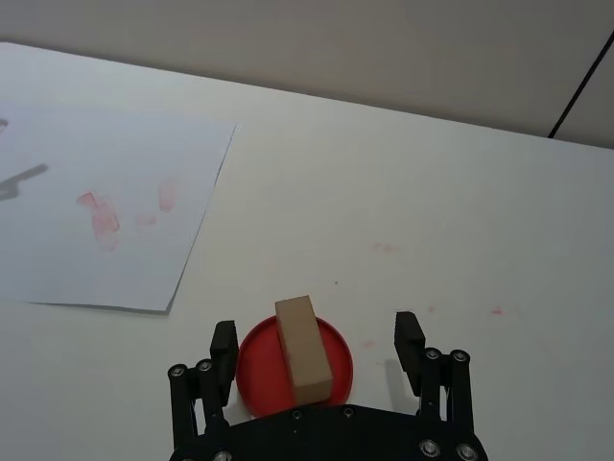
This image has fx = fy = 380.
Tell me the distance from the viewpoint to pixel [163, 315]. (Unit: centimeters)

The depth is 23.1 cm.

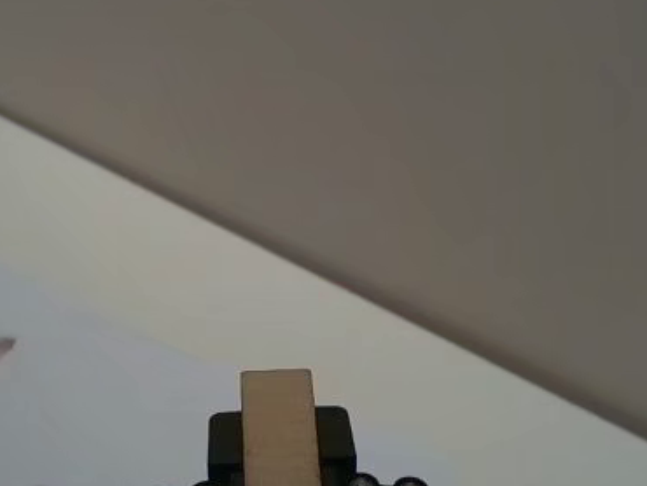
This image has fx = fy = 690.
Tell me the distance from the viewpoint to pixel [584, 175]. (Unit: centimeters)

The depth is 26.2 cm.

